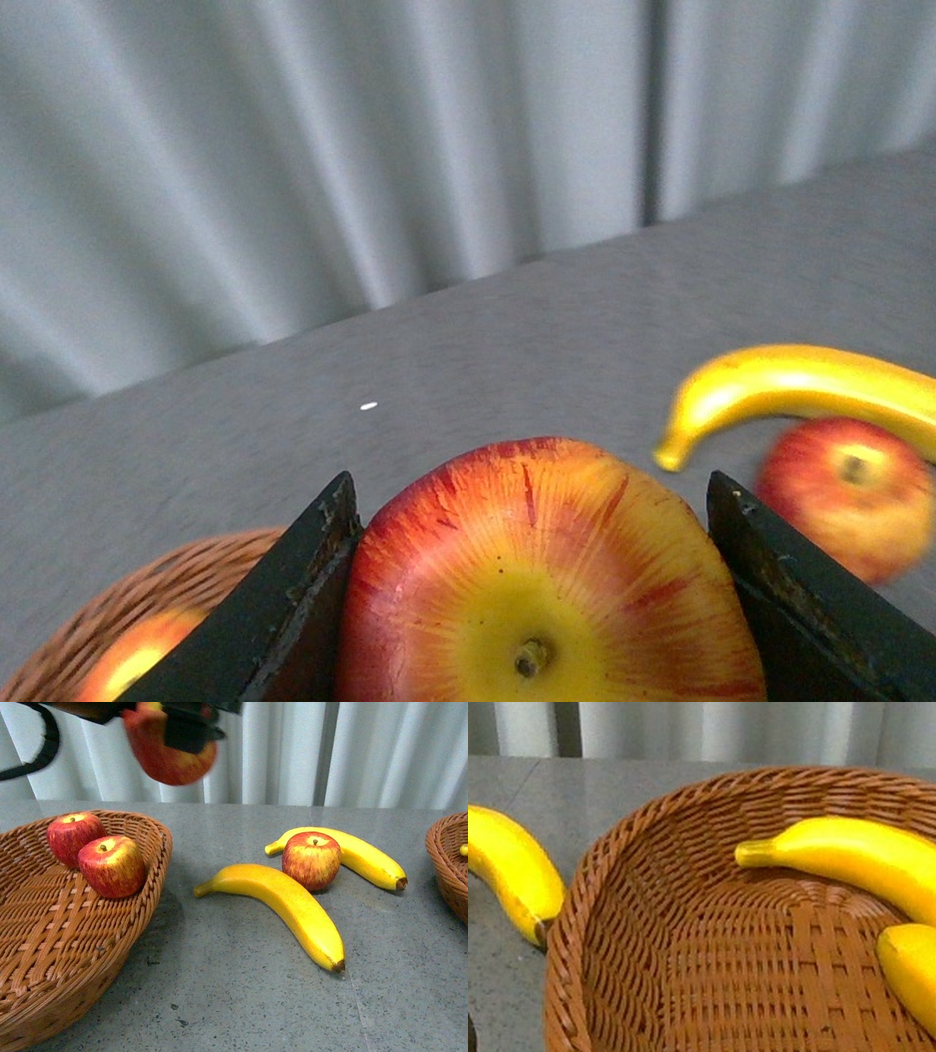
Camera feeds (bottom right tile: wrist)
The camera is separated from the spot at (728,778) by 0.414 m.
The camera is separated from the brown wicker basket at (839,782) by 0.422 m.
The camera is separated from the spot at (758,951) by 0.359 m.
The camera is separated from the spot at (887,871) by 0.381 m.
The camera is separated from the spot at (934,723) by 0.651 m.
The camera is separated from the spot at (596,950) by 0.293 m.
